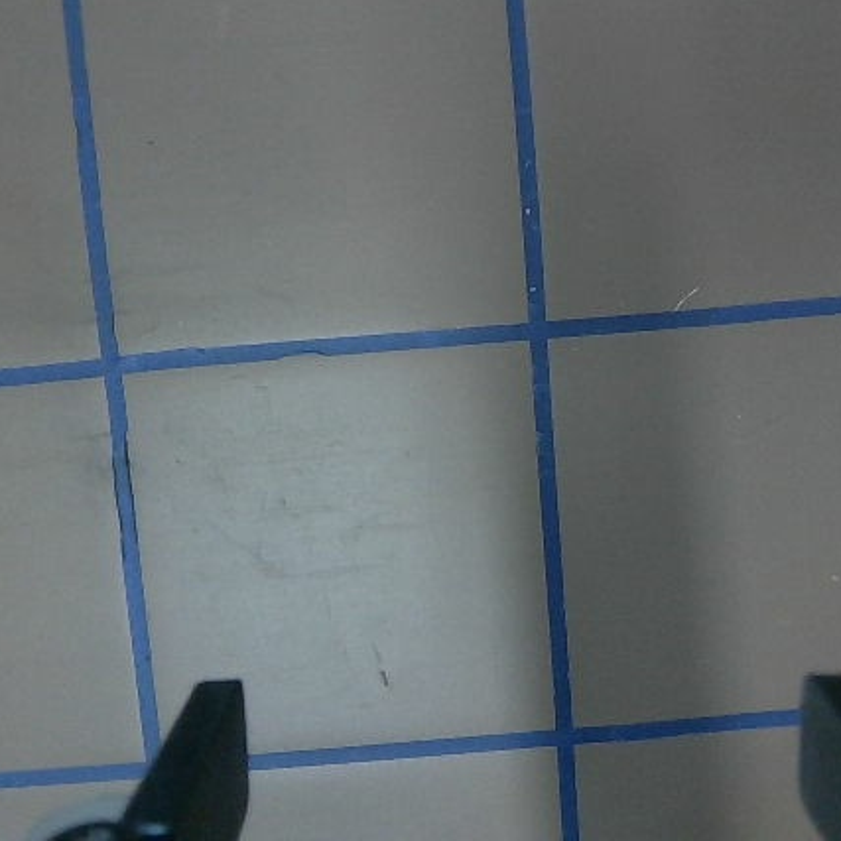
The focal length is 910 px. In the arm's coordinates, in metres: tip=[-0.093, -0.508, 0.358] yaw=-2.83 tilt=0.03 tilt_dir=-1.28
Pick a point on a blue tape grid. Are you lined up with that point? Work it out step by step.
Blue tape grid: at (483, 333)
Spot straight below the gripper: (468, 424)
Offset right in the image: about 0.008 m
Offset up in the image: about 0.052 m
Image right, in the arm's axes = (cos(yaw), sin(yaw)) = (cos(-2.83), sin(-2.83)) = (-0.952, -0.307)
Image up, in the arm's axes = (-sin(yaw), cos(yaw)) = (0.307, -0.952)
Move = offset right * image right + offset up * image up = 0.008 * (-0.952, -0.307) + 0.052 * (0.307, -0.952) = (0.008, -0.052) m
Target = tip + move = (-0.093, -0.508) + (0.008, -0.052) = (-0.085, -0.560) m
Distance to move = sqrt(0.008^2 + (-0.052)^2) = 0.053 m
Lined up (within 0.02 m)? 0.053 >= 0.02, so no
